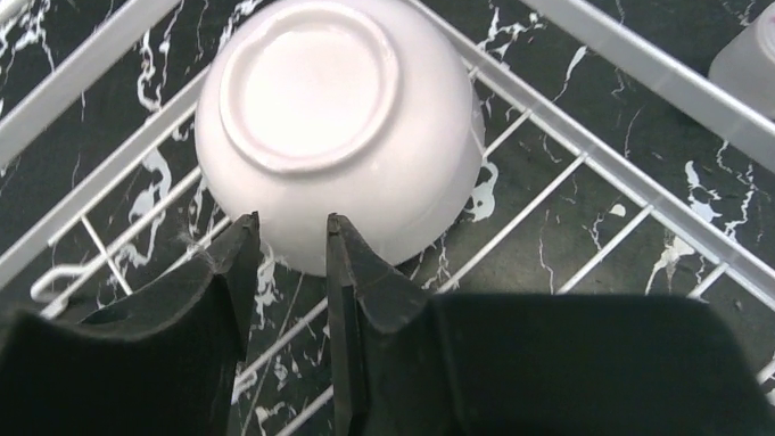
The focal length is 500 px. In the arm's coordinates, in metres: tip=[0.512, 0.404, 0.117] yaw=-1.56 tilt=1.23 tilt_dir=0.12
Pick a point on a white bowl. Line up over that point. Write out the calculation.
White bowl: at (332, 117)
Spot straight below the gripper: (299, 232)
Error right in the picture ≈ 0.015 m
Error up in the picture ≈ 0.031 m
Picture right, in the arm's axes = (cos(yaw), sin(yaw)) = (cos(-1.56), sin(-1.56)) = (0.011, -1.000)
Picture up, in the arm's axes = (-sin(yaw), cos(yaw)) = (1.000, 0.011)
Move = error right · picture right + error up · picture up = 0.015 · (0.011, -1.000) + 0.031 · (1.000, 0.011) = (0.031, -0.015) m
Goal = tip + move = (0.512, 0.404) + (0.031, -0.015) = (0.543, 0.389) m
Distance to move = √(0.031² + (-0.015)²) = 0.034 m
Lined up to begin with (within 0.02 m)? 0.034 ≥ 0.02, so no
